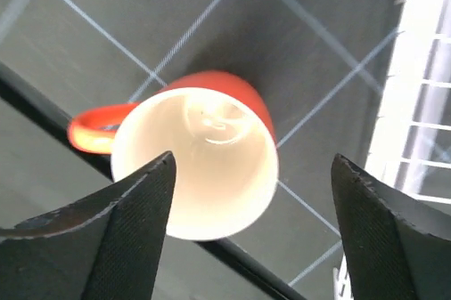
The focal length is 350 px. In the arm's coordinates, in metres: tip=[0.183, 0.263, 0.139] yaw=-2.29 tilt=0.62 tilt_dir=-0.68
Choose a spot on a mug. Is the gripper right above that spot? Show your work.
Mug: pixel (209, 117)
Going straight down, the gripper lands at: (259, 101)
Gap right in the image ~ -0.038 m
Gap up in the image ~ -0.012 m
Image right, in the arm's axes = (cos(yaw), sin(yaw)) = (cos(-2.29), sin(-2.29)) = (-0.659, -0.752)
Image up, in the arm's axes = (-sin(yaw), cos(yaw)) = (0.752, -0.659)
Move = gap right * image right + gap up * image up = -0.038 * (-0.659, -0.752) + (-0.012) * (0.752, -0.659) = (0.016, 0.036) m
New position = tip + move = (0.183, 0.263) + (0.016, 0.036) = (0.199, 0.299) m
Length of the move = sqrt(0.016**2 + 0.036**2) = 0.039 m
Lined up (within 0.02 m)? 0.039 >= 0.02, so no
